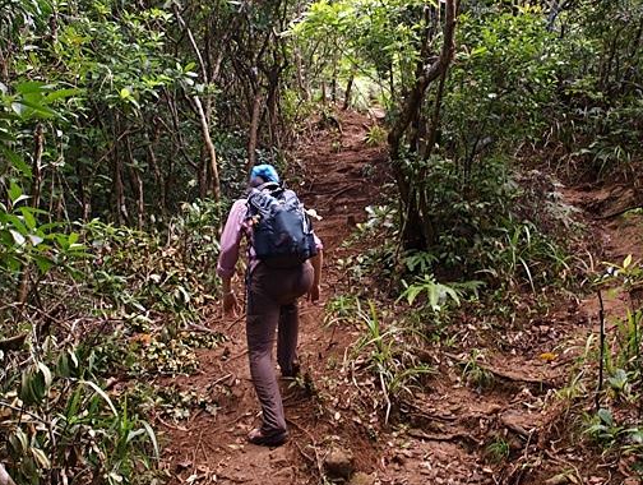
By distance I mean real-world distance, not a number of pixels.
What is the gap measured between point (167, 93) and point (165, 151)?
2.73ft

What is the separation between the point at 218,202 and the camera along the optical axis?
784 cm

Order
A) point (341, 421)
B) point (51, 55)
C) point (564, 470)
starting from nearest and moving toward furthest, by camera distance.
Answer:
1. point (564, 470)
2. point (341, 421)
3. point (51, 55)

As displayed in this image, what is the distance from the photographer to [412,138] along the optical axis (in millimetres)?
6934

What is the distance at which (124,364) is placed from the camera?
529 cm

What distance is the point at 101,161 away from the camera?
7.18m

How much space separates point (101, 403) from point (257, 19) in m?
6.52

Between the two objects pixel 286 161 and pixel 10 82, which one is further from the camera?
pixel 286 161

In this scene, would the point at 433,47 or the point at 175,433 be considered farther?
the point at 433,47

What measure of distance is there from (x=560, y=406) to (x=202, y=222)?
15.1 ft

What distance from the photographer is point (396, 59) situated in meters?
6.68

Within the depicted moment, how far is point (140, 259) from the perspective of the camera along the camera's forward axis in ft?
21.4

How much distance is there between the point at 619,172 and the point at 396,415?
543 centimetres

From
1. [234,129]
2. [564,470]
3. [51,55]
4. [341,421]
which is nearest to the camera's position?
[564,470]

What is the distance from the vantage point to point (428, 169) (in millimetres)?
6772

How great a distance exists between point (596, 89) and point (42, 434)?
821cm

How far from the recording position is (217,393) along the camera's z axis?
515cm

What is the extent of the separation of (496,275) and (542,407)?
2.15m

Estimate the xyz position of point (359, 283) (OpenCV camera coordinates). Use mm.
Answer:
(420, 446, 6990)

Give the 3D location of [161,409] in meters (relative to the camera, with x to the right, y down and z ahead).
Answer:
(-1.17, 1.22, 4.95)

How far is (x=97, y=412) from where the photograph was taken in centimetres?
411

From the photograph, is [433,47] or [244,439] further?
[433,47]

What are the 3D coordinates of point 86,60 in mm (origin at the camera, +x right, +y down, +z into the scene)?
(-1894, -1479, 5274)
